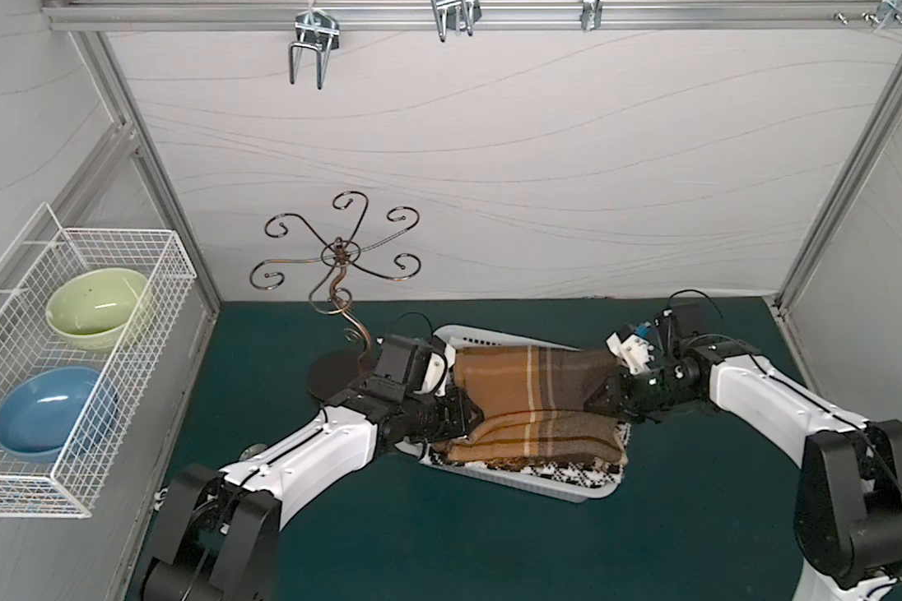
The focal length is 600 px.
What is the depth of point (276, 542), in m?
0.480
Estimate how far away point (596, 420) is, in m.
0.870
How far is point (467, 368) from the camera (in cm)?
91.3
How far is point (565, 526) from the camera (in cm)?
92.5
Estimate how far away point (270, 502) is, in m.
0.475
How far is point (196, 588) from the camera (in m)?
0.468
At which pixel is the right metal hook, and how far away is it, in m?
(896, 9), 0.774 m
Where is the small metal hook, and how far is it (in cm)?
(591, 16), 78.9 cm
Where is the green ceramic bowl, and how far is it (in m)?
(88, 309), 0.749 m
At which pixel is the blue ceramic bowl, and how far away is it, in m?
(57, 413), 0.677 m
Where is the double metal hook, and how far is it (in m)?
(317, 30), 0.792 m
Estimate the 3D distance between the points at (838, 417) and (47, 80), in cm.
101.4
